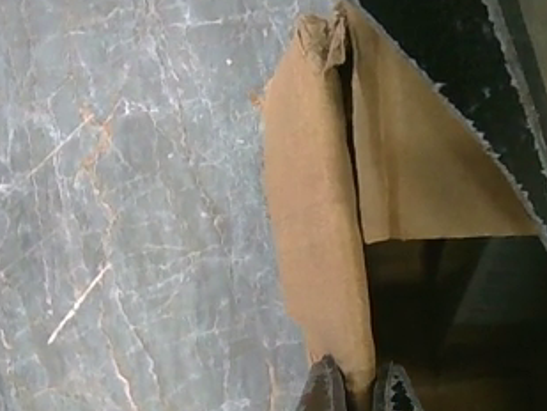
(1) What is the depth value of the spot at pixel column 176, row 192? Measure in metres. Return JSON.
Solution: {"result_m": 0.416}
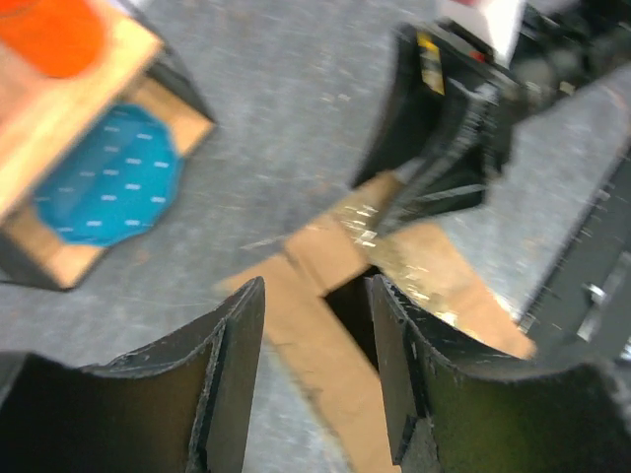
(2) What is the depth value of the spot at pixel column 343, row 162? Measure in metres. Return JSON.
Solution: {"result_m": 0.527}
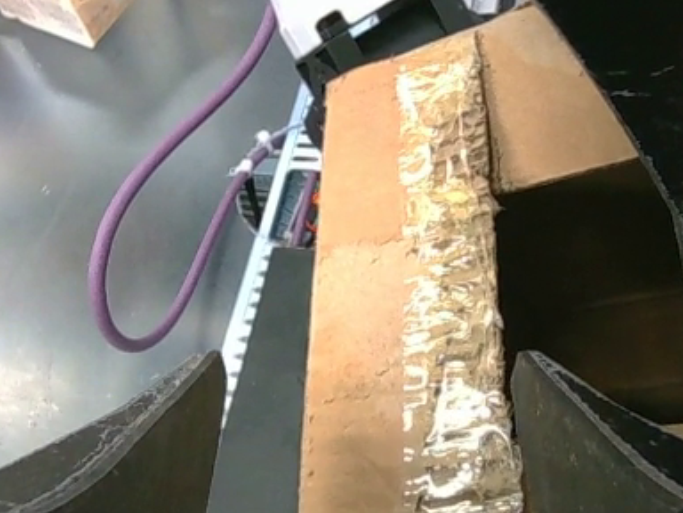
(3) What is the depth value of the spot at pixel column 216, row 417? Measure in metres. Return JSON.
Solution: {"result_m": 0.138}
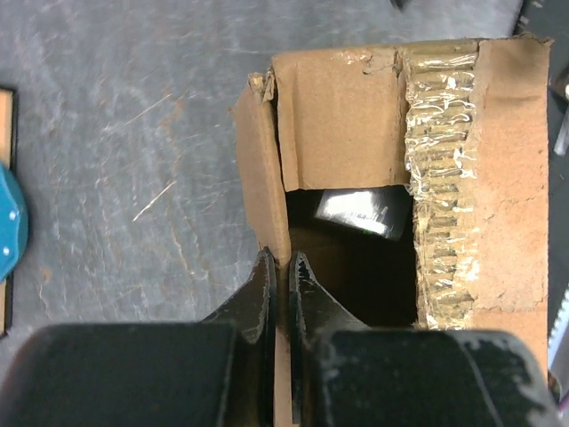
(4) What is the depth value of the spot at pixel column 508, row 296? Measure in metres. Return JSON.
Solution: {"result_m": 0.135}
